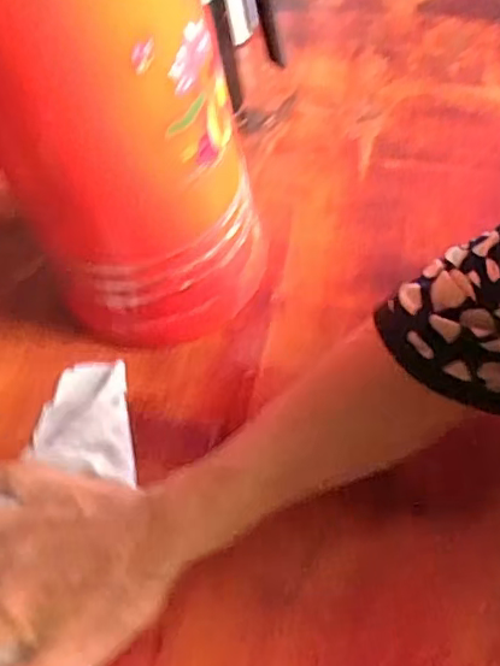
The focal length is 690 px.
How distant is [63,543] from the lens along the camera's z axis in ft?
1.147

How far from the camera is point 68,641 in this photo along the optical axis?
332 millimetres

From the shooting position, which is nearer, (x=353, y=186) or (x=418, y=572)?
(x=418, y=572)

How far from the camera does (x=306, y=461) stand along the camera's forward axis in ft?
1.075

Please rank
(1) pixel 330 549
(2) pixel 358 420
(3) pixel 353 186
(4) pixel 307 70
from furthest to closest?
(4) pixel 307 70 > (3) pixel 353 186 > (1) pixel 330 549 > (2) pixel 358 420

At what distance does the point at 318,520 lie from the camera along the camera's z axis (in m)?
0.363

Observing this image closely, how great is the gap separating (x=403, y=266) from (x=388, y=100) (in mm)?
171

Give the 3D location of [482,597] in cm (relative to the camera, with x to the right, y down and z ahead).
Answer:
(11.4, 12.9, 34.2)

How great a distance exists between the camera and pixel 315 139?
535 millimetres

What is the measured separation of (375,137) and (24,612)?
15.39 inches

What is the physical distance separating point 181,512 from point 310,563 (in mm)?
75

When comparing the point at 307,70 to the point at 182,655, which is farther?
the point at 307,70

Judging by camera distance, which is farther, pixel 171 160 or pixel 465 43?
pixel 465 43

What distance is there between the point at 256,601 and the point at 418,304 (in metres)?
0.166

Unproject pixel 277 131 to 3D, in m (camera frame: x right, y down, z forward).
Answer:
(0.022, -0.161, 0.545)

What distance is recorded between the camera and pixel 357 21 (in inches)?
23.87

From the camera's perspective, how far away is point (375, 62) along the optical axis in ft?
1.877

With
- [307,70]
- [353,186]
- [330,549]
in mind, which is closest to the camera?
[330,549]

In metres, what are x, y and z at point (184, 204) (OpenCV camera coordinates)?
(-0.034, -0.069, 0.372)

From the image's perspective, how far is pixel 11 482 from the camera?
0.392 metres

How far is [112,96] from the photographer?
1.024ft

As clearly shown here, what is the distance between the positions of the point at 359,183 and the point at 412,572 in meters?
0.275

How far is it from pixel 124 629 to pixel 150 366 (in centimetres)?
15.5
